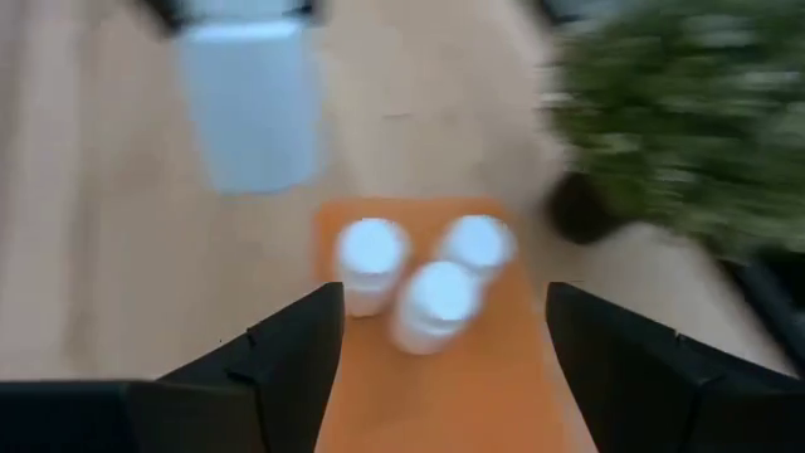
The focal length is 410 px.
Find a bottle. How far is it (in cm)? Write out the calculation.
Position in the image: (372, 240)
Endpoints: (337, 267), (404, 267)
Apparent size = 404 − 337 = 67 px
Physical size ≈ 3.8 cm
Depth = focal length × physical size / apparent size = 410 × 3.8 / 67 = 23.3 cm
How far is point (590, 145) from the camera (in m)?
0.230
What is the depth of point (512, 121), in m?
0.406
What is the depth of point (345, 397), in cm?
25.1
